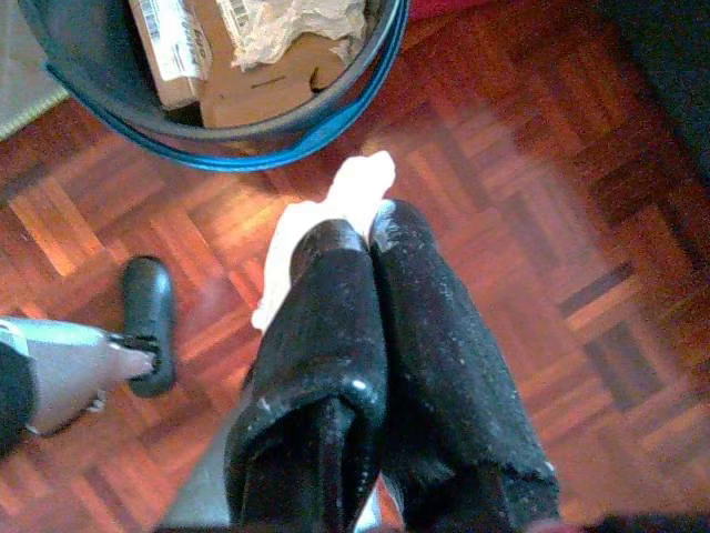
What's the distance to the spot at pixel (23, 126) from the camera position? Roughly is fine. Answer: 61 cm
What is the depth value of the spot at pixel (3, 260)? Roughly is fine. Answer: 63 cm
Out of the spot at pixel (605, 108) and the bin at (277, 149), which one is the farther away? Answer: the spot at pixel (605, 108)
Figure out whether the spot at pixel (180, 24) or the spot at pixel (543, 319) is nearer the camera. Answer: the spot at pixel (180, 24)
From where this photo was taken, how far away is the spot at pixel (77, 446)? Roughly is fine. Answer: 66 cm
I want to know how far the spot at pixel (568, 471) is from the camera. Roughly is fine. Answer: 69 cm
